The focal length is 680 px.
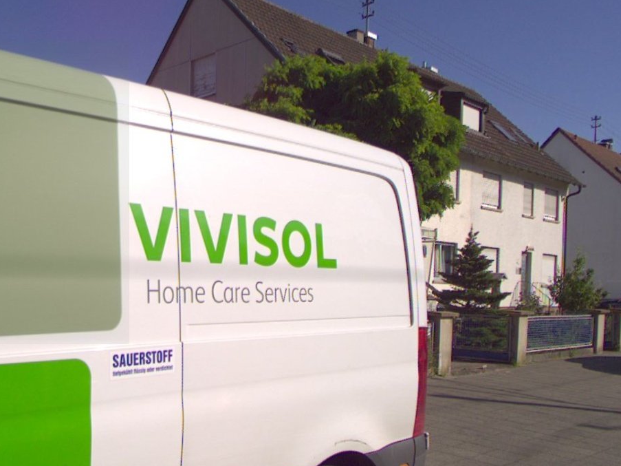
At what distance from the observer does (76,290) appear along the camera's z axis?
216 centimetres

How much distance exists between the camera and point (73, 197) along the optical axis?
221 cm

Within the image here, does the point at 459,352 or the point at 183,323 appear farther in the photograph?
the point at 459,352

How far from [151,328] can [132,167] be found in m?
0.58

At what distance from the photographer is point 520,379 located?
37.5 ft

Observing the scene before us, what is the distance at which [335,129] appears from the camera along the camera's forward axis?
3.50 metres

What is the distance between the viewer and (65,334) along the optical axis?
2.13 meters

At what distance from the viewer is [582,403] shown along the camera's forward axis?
31.9 ft

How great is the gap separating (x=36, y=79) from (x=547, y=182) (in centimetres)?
3066

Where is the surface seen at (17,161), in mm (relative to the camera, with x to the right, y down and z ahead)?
(-929, -227, 2069)

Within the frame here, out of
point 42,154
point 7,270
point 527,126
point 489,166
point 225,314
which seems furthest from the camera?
point 527,126

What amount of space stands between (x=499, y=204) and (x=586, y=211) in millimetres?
18919

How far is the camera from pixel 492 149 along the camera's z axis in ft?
84.5

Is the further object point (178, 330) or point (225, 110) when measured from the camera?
point (225, 110)

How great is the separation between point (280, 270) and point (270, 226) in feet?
0.61

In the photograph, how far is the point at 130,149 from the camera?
2447 millimetres

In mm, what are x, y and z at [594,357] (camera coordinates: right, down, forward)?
(5671, 2517, 15435)

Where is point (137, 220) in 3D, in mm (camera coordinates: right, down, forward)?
(-631, -48, 2438)

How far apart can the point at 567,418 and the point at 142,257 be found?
7.35 meters

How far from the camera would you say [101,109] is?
2.36 meters

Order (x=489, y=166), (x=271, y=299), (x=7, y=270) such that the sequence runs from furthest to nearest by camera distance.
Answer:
(x=489, y=166) > (x=271, y=299) > (x=7, y=270)

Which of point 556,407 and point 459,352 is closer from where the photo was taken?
point 556,407

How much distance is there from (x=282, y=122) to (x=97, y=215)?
112 centimetres
